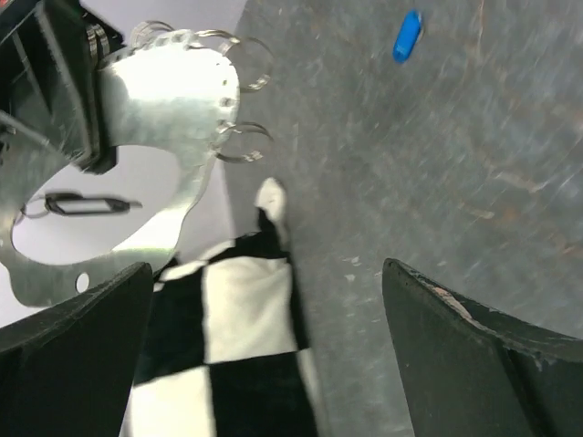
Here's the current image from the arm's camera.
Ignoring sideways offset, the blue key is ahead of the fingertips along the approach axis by 30.2 cm.
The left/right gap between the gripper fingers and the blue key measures 13.8 cm to the right.
